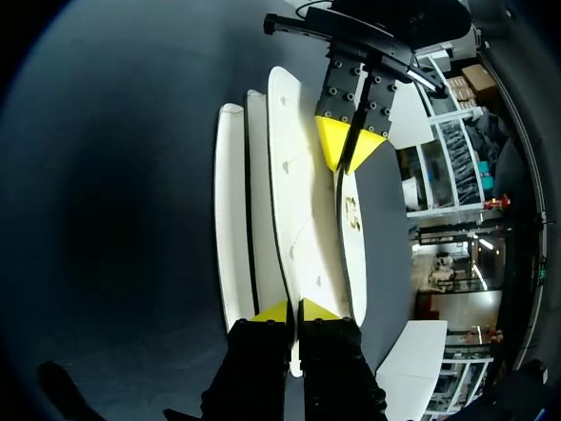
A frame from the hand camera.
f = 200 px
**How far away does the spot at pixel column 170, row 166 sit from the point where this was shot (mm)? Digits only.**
119

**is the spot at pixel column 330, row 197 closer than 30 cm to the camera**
yep

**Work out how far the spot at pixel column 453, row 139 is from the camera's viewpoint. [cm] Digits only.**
166.3

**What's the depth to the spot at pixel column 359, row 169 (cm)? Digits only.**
32.4

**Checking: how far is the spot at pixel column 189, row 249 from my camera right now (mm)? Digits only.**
121

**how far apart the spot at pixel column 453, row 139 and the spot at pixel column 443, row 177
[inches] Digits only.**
20.8

